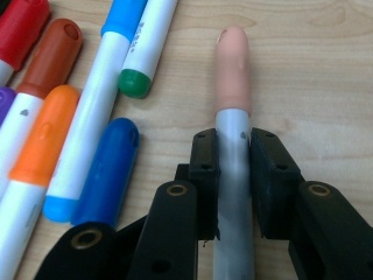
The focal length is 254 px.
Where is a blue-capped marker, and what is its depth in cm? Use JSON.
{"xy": [106, 169], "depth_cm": 10.2}
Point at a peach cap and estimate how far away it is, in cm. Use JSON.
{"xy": [232, 70], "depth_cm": 10.0}
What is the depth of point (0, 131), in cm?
11.2
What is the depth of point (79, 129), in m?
0.110
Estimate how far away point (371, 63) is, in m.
0.125
